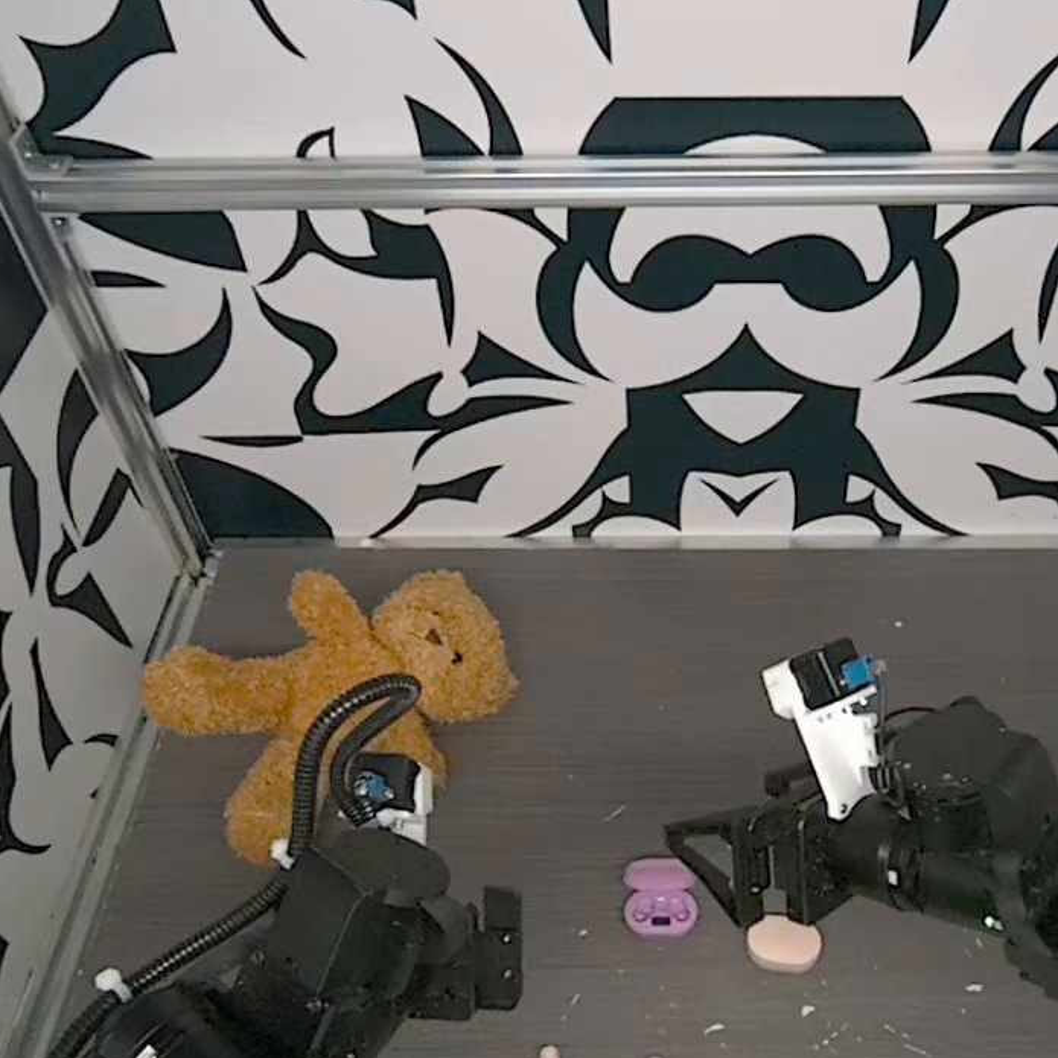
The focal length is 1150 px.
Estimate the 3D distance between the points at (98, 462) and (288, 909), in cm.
78.8
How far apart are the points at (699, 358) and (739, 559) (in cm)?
24.2
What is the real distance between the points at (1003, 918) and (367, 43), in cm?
78.8
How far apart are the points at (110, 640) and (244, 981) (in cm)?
74.4
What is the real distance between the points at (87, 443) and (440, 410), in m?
0.33
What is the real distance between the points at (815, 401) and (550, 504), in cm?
30.8
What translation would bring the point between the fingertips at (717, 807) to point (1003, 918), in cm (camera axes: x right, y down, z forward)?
13.1, 3.2, -16.9
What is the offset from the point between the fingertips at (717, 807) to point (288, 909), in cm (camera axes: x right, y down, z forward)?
-19.4, 2.0, -20.7
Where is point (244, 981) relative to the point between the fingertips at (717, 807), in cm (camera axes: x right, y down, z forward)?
-21.6, 5.3, -19.9
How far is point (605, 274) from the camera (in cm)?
104.7
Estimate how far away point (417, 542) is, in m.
1.27
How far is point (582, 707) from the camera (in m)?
1.10
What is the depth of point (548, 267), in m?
1.04
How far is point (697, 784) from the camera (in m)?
1.05
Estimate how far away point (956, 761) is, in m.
0.53
